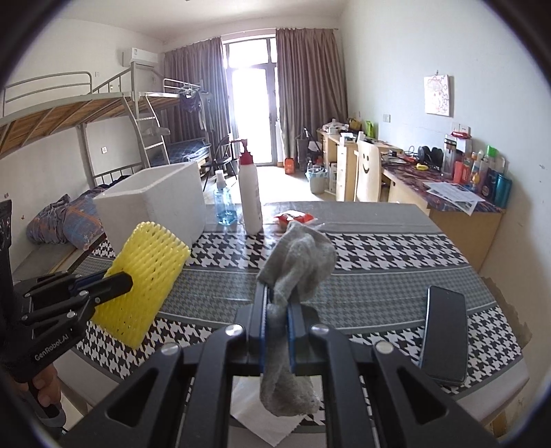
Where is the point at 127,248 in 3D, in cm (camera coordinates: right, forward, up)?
(-13.0, 15.2, -1.2)

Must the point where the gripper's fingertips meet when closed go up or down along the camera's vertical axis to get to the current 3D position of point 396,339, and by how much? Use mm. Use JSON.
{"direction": "down", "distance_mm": 98}

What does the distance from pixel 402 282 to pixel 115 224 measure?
1.699ft

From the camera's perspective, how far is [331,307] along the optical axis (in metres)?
0.274

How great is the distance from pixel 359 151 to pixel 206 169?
284.7 centimetres

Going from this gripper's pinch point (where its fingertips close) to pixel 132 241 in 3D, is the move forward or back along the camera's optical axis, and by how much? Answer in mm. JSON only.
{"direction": "forward", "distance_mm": 28}

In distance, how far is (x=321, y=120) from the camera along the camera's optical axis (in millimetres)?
3270

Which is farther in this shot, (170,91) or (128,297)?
(170,91)

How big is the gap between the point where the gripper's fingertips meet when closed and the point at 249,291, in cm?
19.4

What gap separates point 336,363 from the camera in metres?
0.057

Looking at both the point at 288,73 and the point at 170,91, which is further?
the point at 288,73

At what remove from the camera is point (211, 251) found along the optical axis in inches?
15.96

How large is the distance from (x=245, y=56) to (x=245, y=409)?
14.400 ft

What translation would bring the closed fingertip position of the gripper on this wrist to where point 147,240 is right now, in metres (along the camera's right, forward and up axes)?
(-0.118, 0.037, 0.031)

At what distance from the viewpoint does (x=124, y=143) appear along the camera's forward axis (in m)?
2.373

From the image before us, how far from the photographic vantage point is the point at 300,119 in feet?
10.724

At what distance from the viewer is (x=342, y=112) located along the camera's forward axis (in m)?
3.125

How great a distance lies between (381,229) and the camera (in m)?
0.439

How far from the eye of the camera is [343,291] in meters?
0.299

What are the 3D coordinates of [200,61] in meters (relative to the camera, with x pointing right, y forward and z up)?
(-1.386, 2.696, 3.173)

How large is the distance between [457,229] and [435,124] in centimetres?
98.3

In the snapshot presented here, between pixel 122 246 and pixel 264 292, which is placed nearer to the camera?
pixel 264 292

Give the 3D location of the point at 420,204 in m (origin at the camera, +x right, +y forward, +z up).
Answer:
(0.509, 0.612, 0.106)

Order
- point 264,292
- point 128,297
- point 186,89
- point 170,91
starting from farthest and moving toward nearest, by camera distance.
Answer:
point 186,89
point 170,91
point 128,297
point 264,292

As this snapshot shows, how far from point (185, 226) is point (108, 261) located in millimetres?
237

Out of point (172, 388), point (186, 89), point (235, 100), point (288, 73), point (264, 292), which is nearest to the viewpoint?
point (172, 388)

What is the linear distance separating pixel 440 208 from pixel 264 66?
3.865 m
